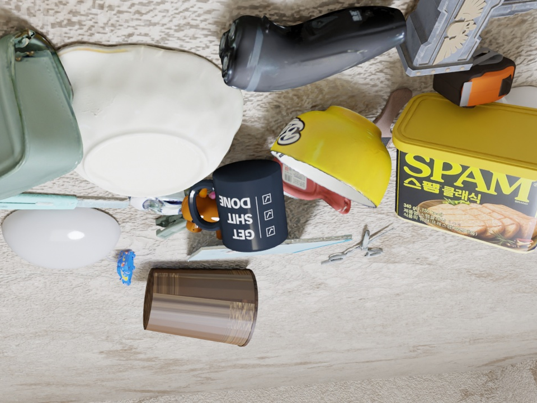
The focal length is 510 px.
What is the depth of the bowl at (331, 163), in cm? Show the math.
Edge pixels: (283, 128), (388, 185)
Real size across the view ≈ 11.5 cm
Size in pixels = √((388 - 283)² + (185 - 128)²) = 119 px
Distance = focal length · real size / size in pixels = 510 · 11.5 / 119 = 49.3 cm
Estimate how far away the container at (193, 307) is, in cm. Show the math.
Edge pixels: (143, 307), (257, 307)
Real size across the view ≈ 19.0 cm
Size in pixels = 257 - 143 = 114 px
Distance = focal length · real size / size in pixels = 510 · 19.0 / 114 = 85.0 cm
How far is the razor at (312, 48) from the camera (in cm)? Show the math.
Edge pixels: (219, 56), (404, 40)
Real size across the view ≈ 13.9 cm
Size in pixels = √((404 - 219)² + (56 - 40)²) = 186 px
Distance = focal length · real size / size in pixels = 510 · 13.9 / 186 = 38.1 cm
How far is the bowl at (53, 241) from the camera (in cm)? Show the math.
Edge pixels: (3, 236), (120, 232)
Real size across the view ≈ 15.4 cm
Size in pixels = √((120 - 3)² + (236 - 232)²) = 117 px
Distance = focal length · real size / size in pixels = 510 · 15.4 / 117 = 67.1 cm
